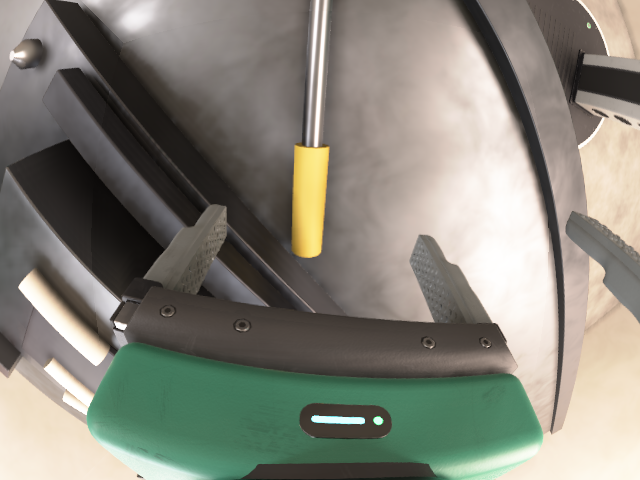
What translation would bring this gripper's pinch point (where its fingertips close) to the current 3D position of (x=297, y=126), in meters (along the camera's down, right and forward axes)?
(-0.085, -0.019, 0.048)

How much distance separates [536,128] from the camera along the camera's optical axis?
18.7 cm

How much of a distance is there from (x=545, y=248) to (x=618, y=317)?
2572 mm

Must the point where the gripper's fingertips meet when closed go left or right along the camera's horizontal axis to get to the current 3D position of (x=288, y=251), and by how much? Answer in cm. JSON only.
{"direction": "left", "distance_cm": 3.1}

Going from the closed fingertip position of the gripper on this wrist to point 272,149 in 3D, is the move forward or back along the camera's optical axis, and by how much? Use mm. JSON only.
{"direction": "forward", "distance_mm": 57}

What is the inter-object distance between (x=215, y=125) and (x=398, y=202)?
167 millimetres

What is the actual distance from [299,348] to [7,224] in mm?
233

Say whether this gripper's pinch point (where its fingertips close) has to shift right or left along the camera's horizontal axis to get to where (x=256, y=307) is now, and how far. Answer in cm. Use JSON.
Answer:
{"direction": "left", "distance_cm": 1.9}

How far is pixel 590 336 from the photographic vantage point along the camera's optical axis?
1554 millimetres

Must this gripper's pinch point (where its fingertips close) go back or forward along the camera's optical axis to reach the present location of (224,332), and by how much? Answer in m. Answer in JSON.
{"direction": "back", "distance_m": 0.098}

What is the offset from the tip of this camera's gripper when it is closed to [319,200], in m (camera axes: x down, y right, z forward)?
(-0.027, -0.002, 0.055)

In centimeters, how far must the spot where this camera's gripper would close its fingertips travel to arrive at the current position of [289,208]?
9.2

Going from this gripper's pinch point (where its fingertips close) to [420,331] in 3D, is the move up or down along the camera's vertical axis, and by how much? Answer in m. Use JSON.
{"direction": "down", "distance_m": 0.029}

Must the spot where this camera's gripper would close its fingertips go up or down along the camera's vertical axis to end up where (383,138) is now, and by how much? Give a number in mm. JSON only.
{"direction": "up", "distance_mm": 78}

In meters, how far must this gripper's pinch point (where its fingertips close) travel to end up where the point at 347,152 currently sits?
0.092

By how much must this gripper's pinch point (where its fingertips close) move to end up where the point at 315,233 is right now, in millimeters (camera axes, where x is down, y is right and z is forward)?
(-2, -5, 67)

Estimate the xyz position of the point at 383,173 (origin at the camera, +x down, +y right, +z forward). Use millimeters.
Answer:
(-55, 53, 233)

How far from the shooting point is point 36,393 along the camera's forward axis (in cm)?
92.5

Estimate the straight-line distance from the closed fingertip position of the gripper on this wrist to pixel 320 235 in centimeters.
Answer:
7.3

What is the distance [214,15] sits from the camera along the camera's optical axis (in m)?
0.164
